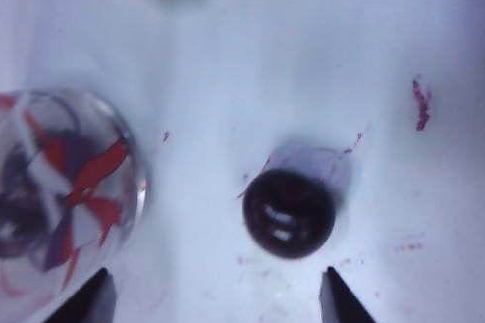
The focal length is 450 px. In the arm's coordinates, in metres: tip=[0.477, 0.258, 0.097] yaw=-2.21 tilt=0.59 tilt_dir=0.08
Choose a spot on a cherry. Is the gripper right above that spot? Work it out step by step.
Cherry: at (288, 212)
Where the gripper would land: (282, 211)
Error right in the image ~ 0.001 m
Error up in the image ~ 0.000 m
Image right, in the arm's axes = (cos(yaw), sin(yaw)) = (cos(-2.21), sin(-2.21)) = (-0.597, -0.803)
Image up, in the arm's axes = (-sin(yaw), cos(yaw)) = (0.803, -0.597)
Move = error right * image right + error up * image up = 0.001 * (-0.597, -0.803) + 0.000 * (0.803, -0.597) = (-0.001, -0.001) m
Target = tip + move = (0.477, 0.258) + (-0.001, -0.001) = (0.476, 0.257) m
Distance to move = sqrt((-0.001)**2 + (-0.001)**2) = 0.001 m
Lined up (within 0.02 m)? 0.001 < 0.02, so yes
